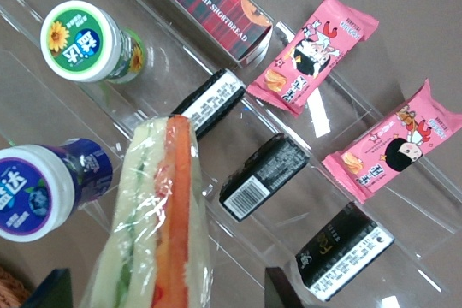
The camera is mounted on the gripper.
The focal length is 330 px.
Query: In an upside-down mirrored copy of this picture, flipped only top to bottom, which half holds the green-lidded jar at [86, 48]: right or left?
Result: left
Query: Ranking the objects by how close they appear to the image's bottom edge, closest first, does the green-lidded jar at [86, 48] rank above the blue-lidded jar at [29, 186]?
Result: no
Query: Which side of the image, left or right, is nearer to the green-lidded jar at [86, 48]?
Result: left
